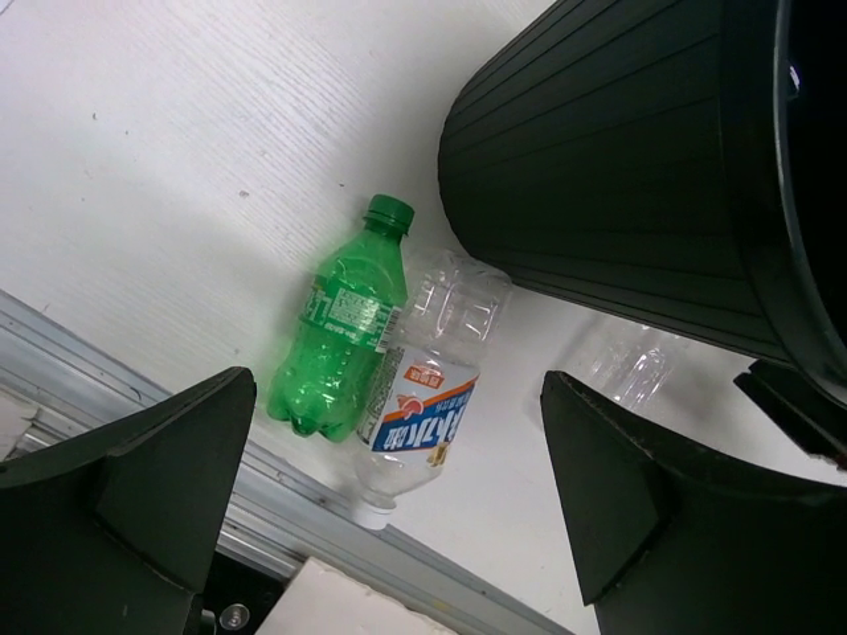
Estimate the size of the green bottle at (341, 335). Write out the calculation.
Actual size ≈ 16.1 cm
Edge pixels: (302, 434), (396, 199)
Size in pixels = √((396 − 302)² + (434 − 199)²) = 253 px
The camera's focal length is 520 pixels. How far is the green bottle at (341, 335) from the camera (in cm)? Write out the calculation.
Depth = focal length × actual size ÷ size in pixels = 520 × 16.1 ÷ 253 = 33.1 cm
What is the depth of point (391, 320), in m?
0.329
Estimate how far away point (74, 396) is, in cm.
32.7
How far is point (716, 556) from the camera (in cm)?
6.4
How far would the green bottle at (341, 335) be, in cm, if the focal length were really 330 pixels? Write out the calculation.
Depth = focal length × actual size ÷ size in pixels = 330 × 16.1 ÷ 253 = 21.0 cm
